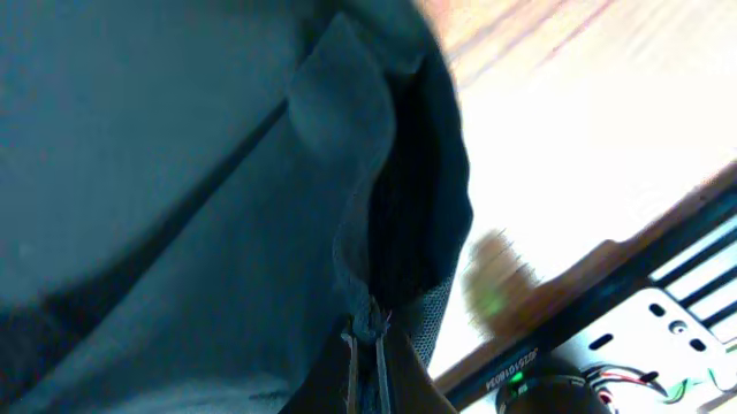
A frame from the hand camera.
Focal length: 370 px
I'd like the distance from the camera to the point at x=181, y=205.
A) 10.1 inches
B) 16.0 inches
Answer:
A)
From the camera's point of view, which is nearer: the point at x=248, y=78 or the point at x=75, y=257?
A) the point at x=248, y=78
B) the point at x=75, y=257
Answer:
A)
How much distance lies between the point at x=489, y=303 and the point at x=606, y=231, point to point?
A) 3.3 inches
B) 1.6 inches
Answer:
A)
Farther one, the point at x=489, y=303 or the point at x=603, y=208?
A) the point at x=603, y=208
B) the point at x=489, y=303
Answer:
B)
